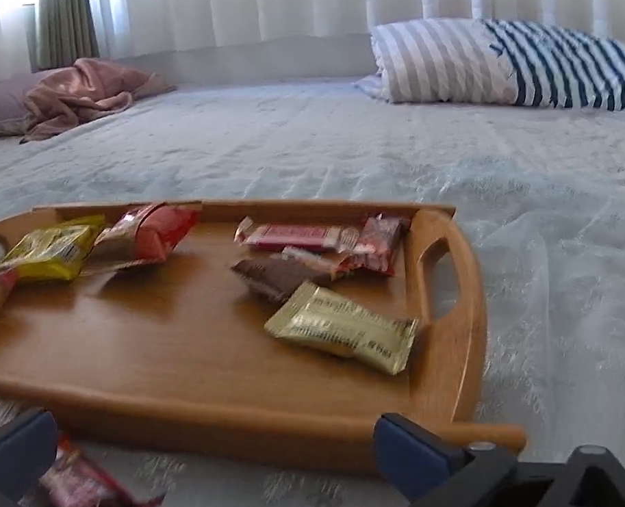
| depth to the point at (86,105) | 1117 millimeters |
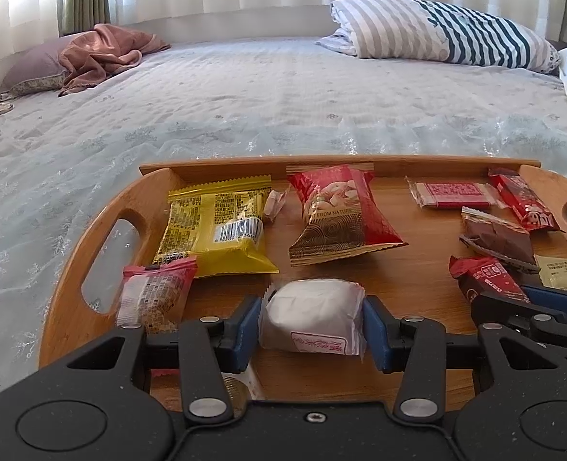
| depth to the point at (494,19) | 1063 millimeters |
